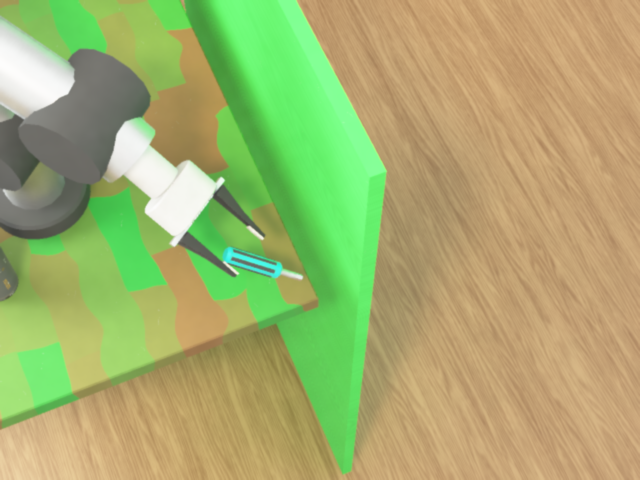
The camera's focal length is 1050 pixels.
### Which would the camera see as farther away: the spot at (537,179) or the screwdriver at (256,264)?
The spot at (537,179)

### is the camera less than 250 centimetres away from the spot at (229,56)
Yep

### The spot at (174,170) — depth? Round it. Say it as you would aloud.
One hundred twenty-four centimetres

